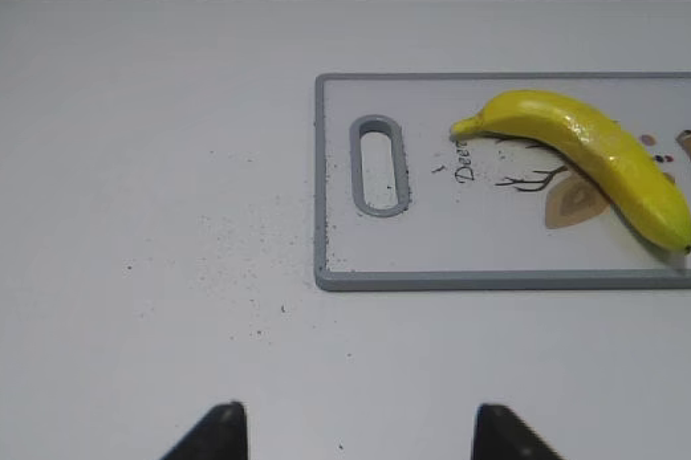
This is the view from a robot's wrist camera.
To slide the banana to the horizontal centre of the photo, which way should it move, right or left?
Left
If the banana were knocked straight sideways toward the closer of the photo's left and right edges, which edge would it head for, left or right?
Right
